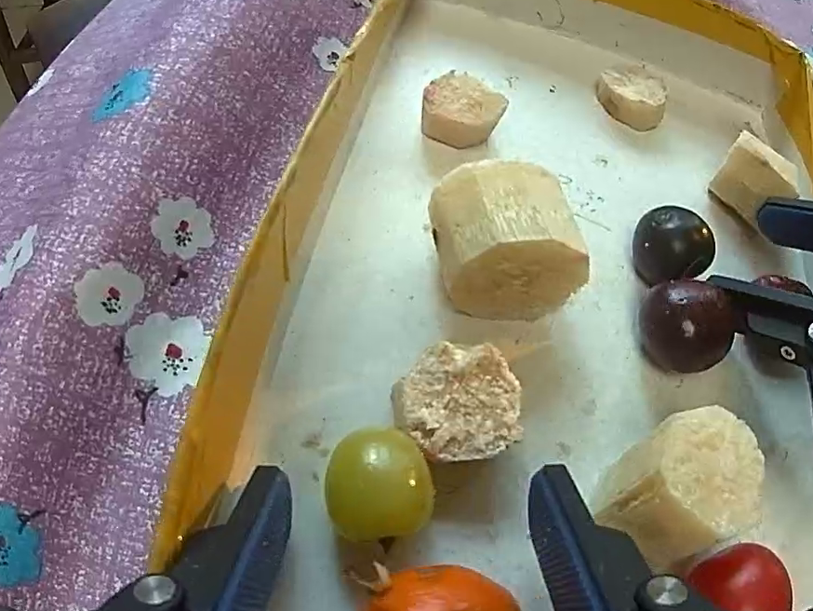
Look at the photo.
A vertical line starts at the photo's centre and slides sideways. To cross the red tomato at (749, 583) before reaching a side edge, which way should it slide, right or left?

right

In the camera image, which one lacks the other on its right side: the red tomato at (749, 583) or the green grape at (377, 486)?

the red tomato

